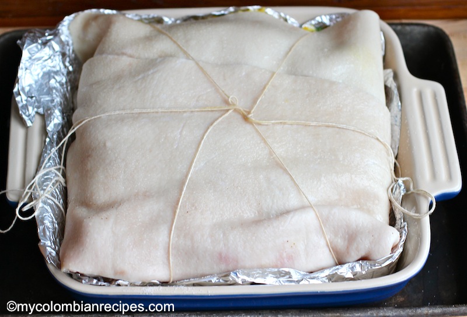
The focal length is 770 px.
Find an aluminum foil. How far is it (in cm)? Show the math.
Position in the image: (57, 108)
Edge pixels: (13, 90), (398, 253)
Size in the image = sqrt((398 - 13)^2 + (253 - 90)^2) = 418 px
Real size: about 28.5 cm
Distance = focal length * real size / size in the image = 770 * 28.5 / 418 = 52.5 cm
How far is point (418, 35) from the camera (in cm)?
58.9
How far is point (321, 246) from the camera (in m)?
0.460
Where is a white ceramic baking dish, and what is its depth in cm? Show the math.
Position in the image: (413, 161)
Edge pixels: (49, 266), (455, 161)
Size in the image = sqrt((455 - 49)^2 + (266 - 161)^2) = 419 px
Real size: about 26.8 cm
Distance = focal length * real size / size in the image = 770 * 26.8 / 419 = 49.3 cm
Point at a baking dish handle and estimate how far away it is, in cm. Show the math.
Position in the image: (428, 139)
Edge pixels: (416, 77), (439, 200)
Size in the image = sqrt((439 - 416)^2 + (200 - 77)^2) = 125 px
Real size: about 8.3 cm
Distance = focal length * real size / size in the image = 770 * 8.3 / 125 = 51.1 cm
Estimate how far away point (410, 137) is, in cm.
51.0
